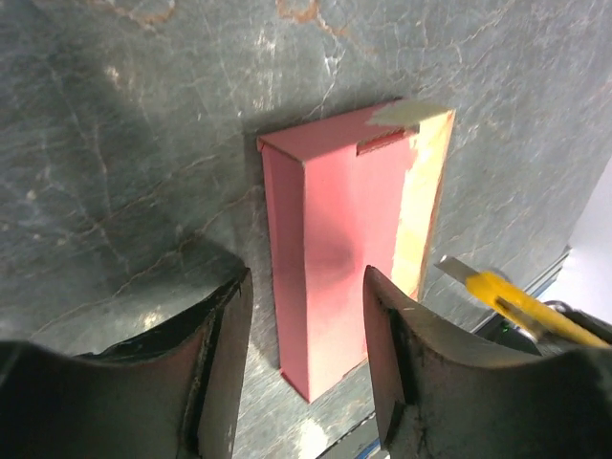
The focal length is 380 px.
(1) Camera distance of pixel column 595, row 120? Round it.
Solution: 0.41 m
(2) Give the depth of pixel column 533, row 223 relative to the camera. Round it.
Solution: 0.42 m
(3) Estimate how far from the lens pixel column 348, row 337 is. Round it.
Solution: 0.18 m
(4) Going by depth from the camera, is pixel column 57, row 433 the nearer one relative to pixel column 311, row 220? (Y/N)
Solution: Y
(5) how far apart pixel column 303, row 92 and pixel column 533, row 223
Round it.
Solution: 0.39 m
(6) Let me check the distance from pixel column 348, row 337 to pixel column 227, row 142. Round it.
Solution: 0.11 m
